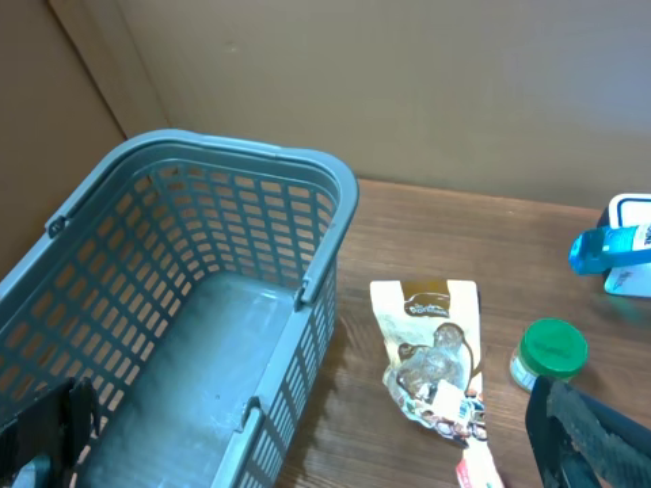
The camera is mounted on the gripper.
For this image, determine the depth of the spot at pixel (408,347). Answer: Close to 60.2 centimetres.
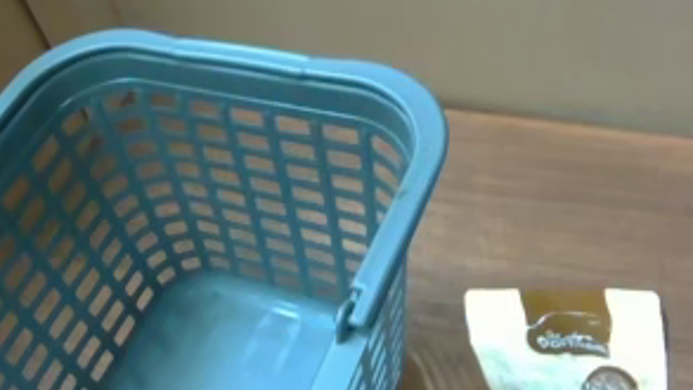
For this image, determine the depth of the spot at pixel (152,254). Answer: Close to 65.5 centimetres.
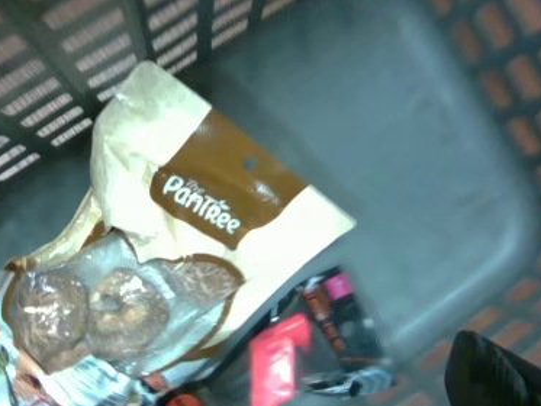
For this image, determine the depth of the spot at pixel (65,263). Answer: Close to 24.6 centimetres.
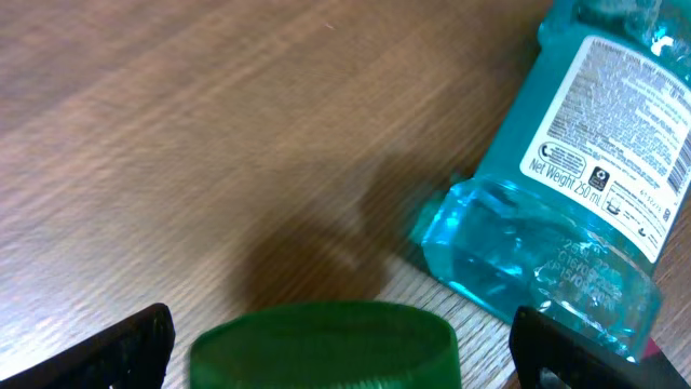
For this image, determine the depth of the spot at pixel (608,126). Answer: Close to 11.1 centimetres.
